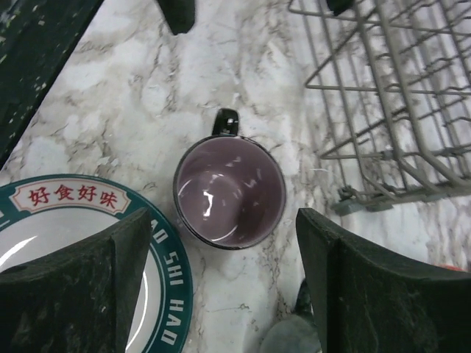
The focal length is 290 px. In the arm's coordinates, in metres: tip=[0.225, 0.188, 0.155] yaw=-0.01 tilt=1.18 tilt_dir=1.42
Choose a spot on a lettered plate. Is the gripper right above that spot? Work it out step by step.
Lettered plate: at (49, 212)
Spot straight below the gripper: (181, 235)
Error right in the picture ≈ -0.112 m
Error up in the picture ≈ 0.015 m
Picture right, in the arm's axes = (cos(yaw), sin(yaw)) = (cos(-0.01), sin(-0.01)) = (1.000, -0.010)
Picture up, in the arm's axes = (-sin(yaw), cos(yaw)) = (0.010, 1.000)
Move = error right × picture right + error up × picture up = -0.112 × (1.000, -0.010) + 0.015 × (0.010, 1.000) = (-0.112, 0.016) m
Goal = tip + move = (0.225, 0.188) + (-0.112, 0.016) = (0.113, 0.204) m
Length of the move = √((-0.112)² + 0.016²) = 0.113 m
Lined up (within 0.02 m)? 0.113 ≥ 0.02, so no
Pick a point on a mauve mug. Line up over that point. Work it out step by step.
Mauve mug: at (229, 190)
Spot straight below the gripper: (181, 235)
Error right in the picture ≈ 0.047 m
Error up in the picture ≈ 0.044 m
Picture right, in the arm's axes = (cos(yaw), sin(yaw)) = (cos(-0.01), sin(-0.01)) = (1.000, -0.010)
Picture up, in the arm's axes = (-sin(yaw), cos(yaw)) = (0.010, 1.000)
Move = error right × picture right + error up × picture up = 0.047 × (1.000, -0.010) + 0.044 × (0.010, 1.000) = (0.047, 0.044) m
Goal = tip + move = (0.225, 0.188) + (0.047, 0.044) = (0.272, 0.232) m
Length of the move = √(0.047² + 0.044²) = 0.064 m
Lined up already (within 0.02 m)? 0.064 ≥ 0.02, so no
